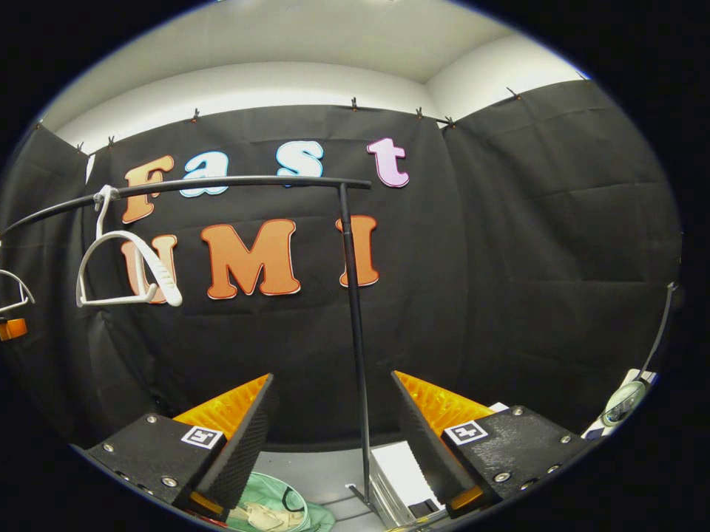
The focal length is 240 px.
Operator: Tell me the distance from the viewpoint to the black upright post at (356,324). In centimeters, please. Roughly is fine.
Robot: 42 centimeters
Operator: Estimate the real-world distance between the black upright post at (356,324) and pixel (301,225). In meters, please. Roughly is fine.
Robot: 0.55 meters
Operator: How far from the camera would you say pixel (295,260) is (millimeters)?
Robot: 833 millimeters
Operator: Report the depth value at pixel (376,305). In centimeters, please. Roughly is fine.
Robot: 93 centimeters
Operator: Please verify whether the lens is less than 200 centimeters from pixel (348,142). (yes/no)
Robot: yes
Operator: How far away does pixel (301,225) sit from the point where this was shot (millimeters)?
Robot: 846 millimeters
